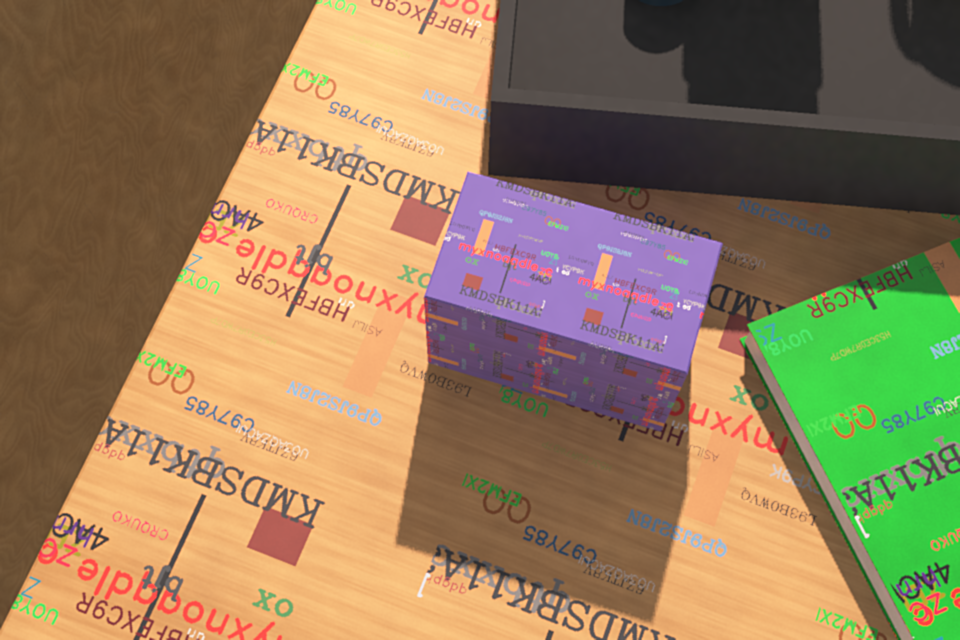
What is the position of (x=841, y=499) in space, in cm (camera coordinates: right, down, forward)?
(16.3, 8.1, 64.3)

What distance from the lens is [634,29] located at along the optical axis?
2.460ft

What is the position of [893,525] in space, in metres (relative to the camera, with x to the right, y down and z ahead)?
(0.185, 0.092, 0.639)

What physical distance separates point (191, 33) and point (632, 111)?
1.691 feet

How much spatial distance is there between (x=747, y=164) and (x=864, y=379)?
0.116 meters

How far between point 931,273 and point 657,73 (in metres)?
0.173

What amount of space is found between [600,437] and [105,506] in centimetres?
23.2

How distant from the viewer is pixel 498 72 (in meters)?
0.657

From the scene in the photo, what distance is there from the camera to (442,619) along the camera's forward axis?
2.104ft

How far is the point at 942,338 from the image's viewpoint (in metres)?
0.671

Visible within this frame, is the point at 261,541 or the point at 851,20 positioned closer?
the point at 261,541

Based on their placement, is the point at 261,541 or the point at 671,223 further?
the point at 671,223

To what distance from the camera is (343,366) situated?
684 millimetres

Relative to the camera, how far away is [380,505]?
66.0 centimetres

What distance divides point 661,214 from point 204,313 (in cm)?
23.1

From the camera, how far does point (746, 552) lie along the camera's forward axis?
0.654 metres

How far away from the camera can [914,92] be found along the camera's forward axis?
2.423ft

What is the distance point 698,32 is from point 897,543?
0.285m

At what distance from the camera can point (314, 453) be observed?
2.192ft

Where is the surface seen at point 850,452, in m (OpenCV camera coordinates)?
(0.169, 0.060, 0.651)
